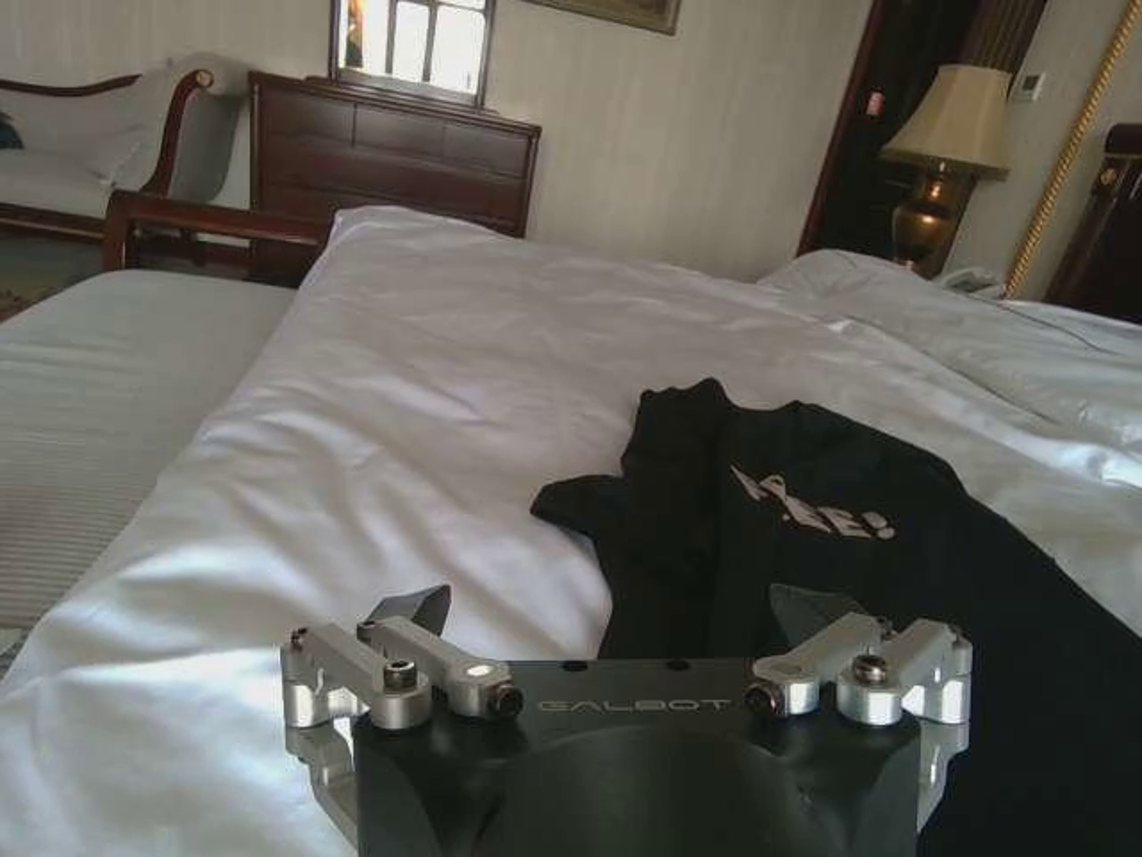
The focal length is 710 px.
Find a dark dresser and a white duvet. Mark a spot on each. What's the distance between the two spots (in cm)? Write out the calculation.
Dark dresser: pixel (334, 147), depth ≈ 287.1 cm
White duvet: pixel (454, 366), depth ≈ 74.5 cm
Gap in the image plane ≈ 141.2 cm
Depth gap = 287.1 - 74.5 = 212.6 cm
Total distance = sqrt(gap in the image plane^2 + depth gap^2) = sqrt(141.2^2 + 212.6^2) = 255.2 cm
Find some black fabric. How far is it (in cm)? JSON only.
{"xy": [732, 500], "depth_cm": 56.7}
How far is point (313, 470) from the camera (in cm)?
50.2
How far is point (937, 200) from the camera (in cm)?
251.5
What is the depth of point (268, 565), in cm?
40.0
